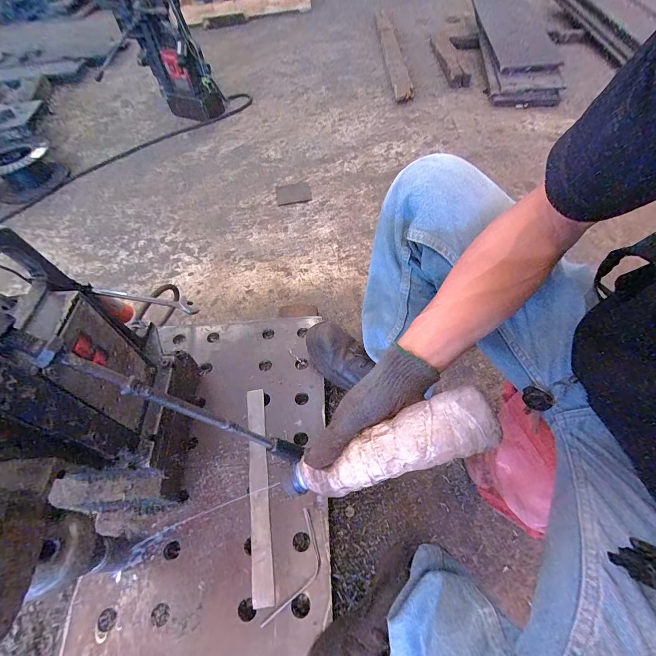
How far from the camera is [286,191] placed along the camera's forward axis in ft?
3.863

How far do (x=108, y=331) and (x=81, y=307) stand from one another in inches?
2.09

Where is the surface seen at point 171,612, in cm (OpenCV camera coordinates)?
(-21.7, 39.7, 46.1)

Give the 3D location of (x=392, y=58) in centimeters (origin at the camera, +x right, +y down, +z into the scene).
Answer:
(38.6, -162.1, 199.3)

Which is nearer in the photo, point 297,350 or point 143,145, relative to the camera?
point 297,350

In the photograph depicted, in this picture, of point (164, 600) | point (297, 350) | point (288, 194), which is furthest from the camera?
point (288, 194)

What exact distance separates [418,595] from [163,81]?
1872 mm

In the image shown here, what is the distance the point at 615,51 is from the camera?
6.107 feet

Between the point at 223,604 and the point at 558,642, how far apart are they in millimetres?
429

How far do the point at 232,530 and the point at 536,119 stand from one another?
6.102ft

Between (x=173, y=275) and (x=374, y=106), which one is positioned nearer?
(x=173, y=275)

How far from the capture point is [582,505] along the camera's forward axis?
0.293 m

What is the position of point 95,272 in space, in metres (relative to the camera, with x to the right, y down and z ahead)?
(-0.706, -0.168, 1.006)

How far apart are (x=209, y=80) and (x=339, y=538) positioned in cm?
180.6

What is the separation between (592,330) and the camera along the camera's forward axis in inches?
13.82

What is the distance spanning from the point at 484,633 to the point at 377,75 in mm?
2239

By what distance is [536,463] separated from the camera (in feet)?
1.540

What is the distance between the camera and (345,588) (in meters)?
0.519

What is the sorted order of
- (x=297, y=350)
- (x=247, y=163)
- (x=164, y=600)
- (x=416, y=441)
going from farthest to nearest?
(x=247, y=163)
(x=297, y=350)
(x=164, y=600)
(x=416, y=441)

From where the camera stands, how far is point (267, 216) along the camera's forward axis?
1.112 m

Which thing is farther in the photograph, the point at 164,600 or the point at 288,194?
the point at 288,194

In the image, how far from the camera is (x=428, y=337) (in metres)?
0.352

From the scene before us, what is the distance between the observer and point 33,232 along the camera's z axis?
1135 millimetres
